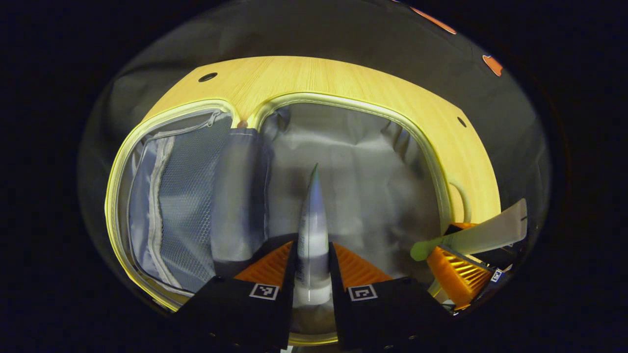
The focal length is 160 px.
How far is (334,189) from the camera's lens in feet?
0.638

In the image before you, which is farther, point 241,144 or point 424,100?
point 424,100

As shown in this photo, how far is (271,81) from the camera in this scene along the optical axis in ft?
0.915

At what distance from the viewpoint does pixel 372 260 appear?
158 mm

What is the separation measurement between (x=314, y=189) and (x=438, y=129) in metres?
0.424

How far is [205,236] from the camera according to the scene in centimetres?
11.9

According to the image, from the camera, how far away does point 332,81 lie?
30.7 centimetres

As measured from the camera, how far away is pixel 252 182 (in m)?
0.128

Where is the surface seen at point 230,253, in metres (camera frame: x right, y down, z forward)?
(-0.062, 0.064, 0.094)

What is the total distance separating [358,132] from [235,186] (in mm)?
179

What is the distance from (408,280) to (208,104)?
0.917ft

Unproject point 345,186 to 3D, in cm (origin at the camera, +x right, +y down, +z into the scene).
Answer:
(4.1, 1.0, 19.9)

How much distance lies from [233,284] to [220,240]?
4.6 cm

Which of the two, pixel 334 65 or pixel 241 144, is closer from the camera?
pixel 241 144

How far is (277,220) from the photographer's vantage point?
0.542ft

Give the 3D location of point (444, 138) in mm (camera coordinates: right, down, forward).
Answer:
(362, -129, 306)

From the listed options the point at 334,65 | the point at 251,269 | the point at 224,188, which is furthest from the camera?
the point at 334,65

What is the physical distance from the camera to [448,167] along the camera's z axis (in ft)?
0.878

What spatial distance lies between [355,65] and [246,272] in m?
0.587

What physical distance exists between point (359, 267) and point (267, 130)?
183mm

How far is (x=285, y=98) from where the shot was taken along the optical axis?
166 mm

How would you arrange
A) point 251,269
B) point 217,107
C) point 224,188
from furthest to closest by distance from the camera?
point 217,107 → point 224,188 → point 251,269

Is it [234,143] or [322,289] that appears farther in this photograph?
[234,143]
